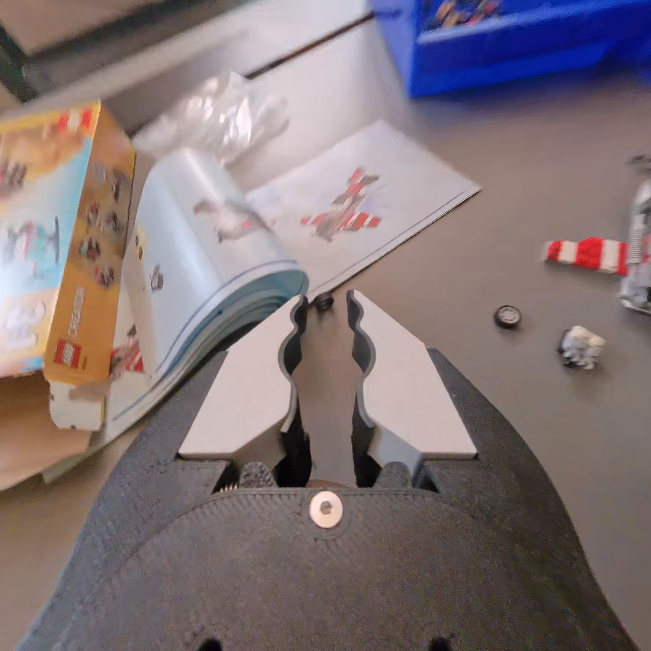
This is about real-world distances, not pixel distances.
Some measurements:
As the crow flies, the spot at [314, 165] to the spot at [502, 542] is 28.4 cm.
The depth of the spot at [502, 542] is 4.6 cm.
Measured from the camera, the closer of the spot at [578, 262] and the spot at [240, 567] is the spot at [240, 567].
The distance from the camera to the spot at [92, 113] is 24.6 cm.
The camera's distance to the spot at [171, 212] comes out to 17.4 cm.
